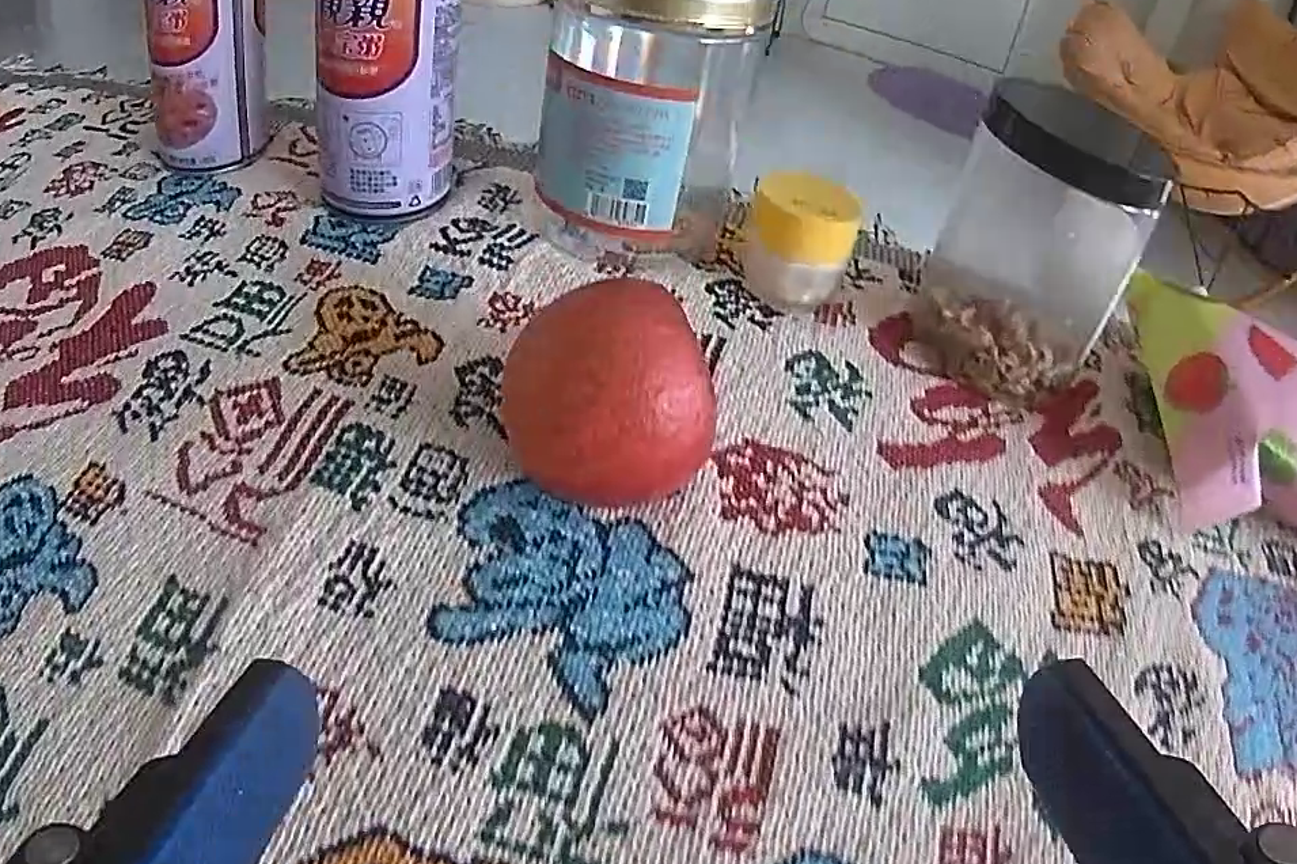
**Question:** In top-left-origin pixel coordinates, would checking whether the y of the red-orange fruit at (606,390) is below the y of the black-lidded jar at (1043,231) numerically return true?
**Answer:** no

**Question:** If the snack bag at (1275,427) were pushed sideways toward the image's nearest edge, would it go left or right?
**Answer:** right

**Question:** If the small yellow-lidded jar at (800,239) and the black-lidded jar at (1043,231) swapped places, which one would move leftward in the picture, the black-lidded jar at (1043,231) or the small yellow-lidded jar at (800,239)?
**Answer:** the black-lidded jar

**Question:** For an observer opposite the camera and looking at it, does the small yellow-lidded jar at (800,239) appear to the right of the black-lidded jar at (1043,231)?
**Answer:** yes

